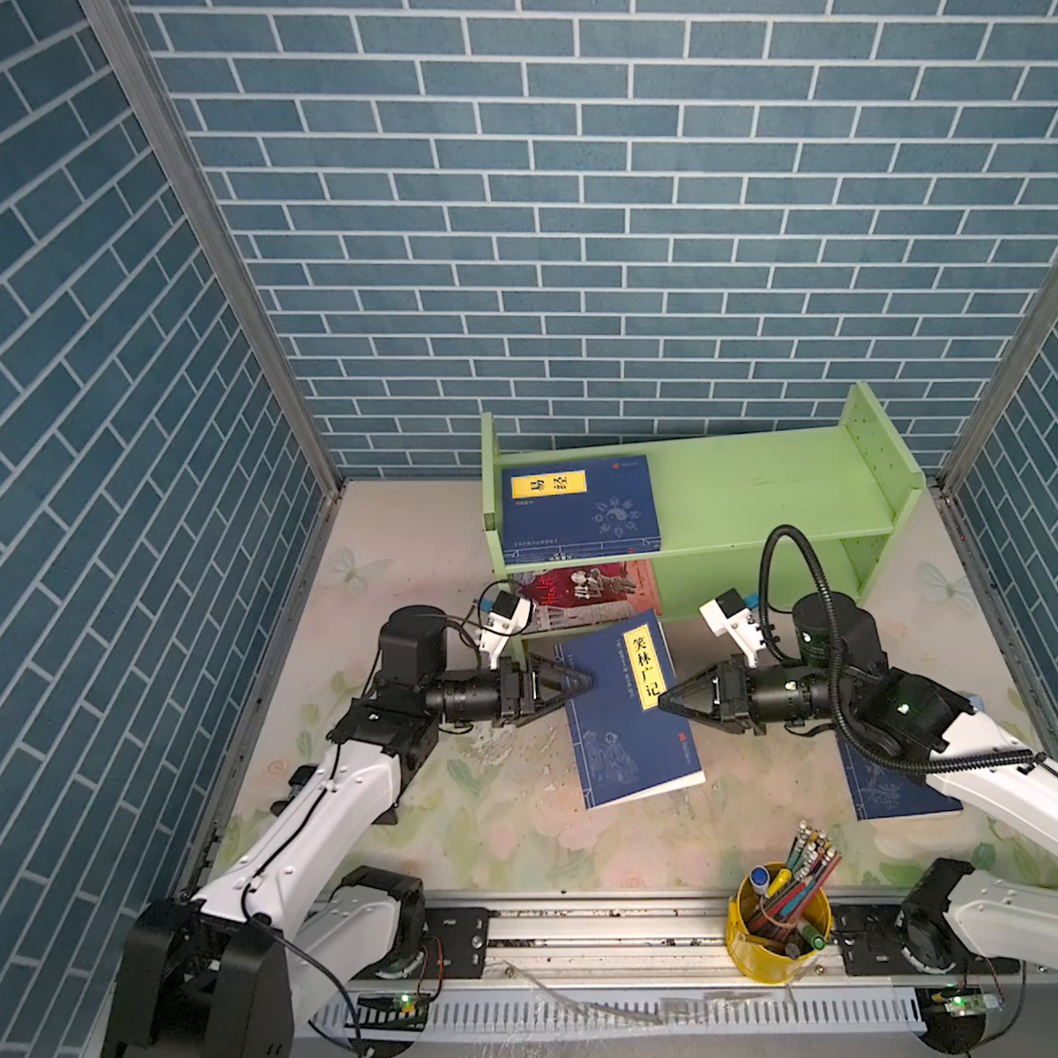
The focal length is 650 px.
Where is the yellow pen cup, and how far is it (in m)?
(778, 918), 0.690 m
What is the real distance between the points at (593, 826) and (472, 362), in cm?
74.5
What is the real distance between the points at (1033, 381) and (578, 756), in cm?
93.9
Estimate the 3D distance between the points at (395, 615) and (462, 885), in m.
0.374
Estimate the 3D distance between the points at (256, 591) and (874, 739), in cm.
93.6
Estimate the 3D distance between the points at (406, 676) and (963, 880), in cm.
59.7
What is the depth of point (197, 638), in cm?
88.5
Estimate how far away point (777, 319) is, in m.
1.026
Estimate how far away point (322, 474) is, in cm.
125.0
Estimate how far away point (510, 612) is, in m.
0.742
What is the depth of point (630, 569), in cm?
94.2
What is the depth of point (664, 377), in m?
1.106
